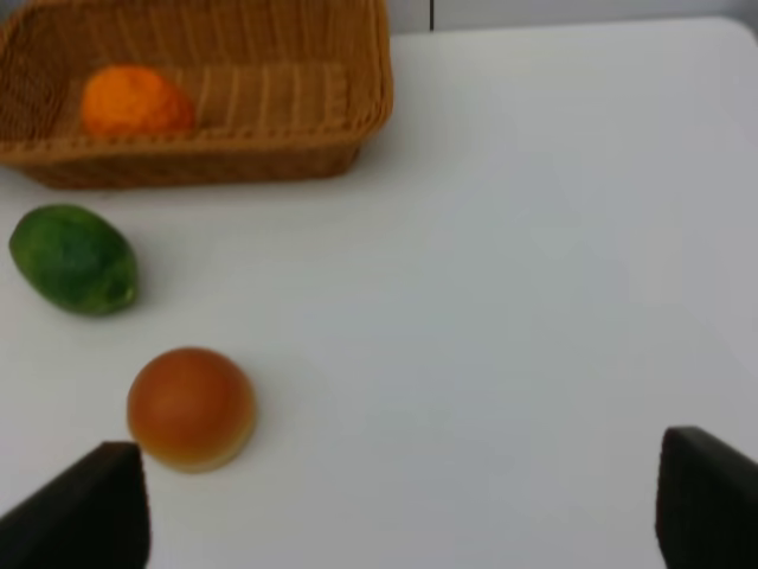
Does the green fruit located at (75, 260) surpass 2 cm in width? yes
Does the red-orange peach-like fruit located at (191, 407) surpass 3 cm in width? yes
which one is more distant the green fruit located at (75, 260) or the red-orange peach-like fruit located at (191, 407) The green fruit, I'd say.
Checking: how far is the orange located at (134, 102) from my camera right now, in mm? Around 472 mm.
